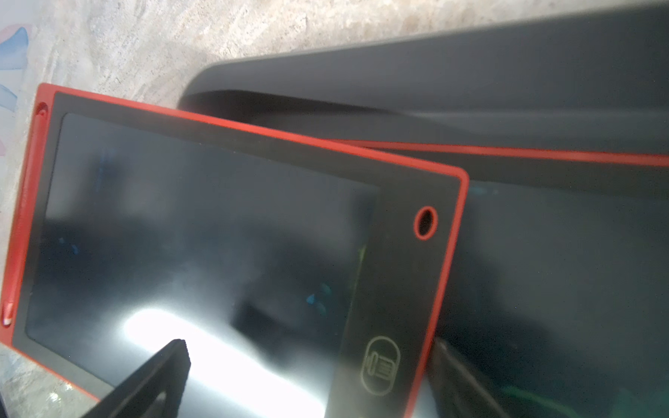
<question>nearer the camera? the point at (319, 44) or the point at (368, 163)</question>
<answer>It's the point at (368, 163).</answer>
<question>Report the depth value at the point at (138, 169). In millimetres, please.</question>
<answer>Roughly 109 millimeters from the viewpoint.</answer>
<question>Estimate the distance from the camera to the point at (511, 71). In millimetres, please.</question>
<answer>90 millimeters from the camera.</answer>
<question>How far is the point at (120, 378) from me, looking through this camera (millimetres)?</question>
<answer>I'd say 105 millimeters.</answer>
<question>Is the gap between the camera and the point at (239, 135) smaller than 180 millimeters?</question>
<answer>Yep.</answer>
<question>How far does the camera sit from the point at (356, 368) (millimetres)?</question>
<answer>Depth: 91 millimeters.</answer>
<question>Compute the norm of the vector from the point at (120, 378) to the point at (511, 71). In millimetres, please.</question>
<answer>About 194 millimeters.</answer>
